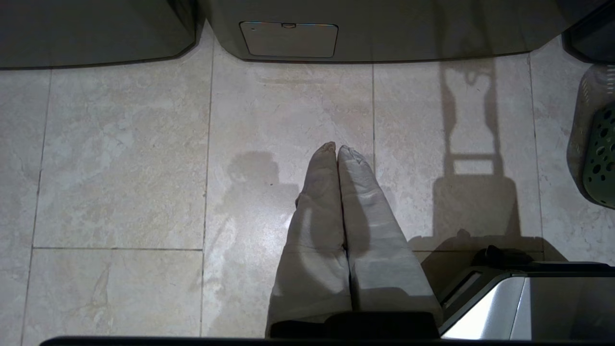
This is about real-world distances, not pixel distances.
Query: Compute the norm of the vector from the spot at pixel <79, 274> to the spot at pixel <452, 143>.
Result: approximately 79.0 cm
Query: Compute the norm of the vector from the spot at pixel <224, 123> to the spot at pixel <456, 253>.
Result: approximately 53.1 cm
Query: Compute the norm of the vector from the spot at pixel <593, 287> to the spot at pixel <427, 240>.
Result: approximately 27.1 cm
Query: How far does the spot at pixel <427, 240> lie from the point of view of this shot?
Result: approximately 62.2 cm
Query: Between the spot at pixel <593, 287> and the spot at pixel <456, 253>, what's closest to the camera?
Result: the spot at pixel <593, 287>
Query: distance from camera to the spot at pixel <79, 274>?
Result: approximately 62.3 cm
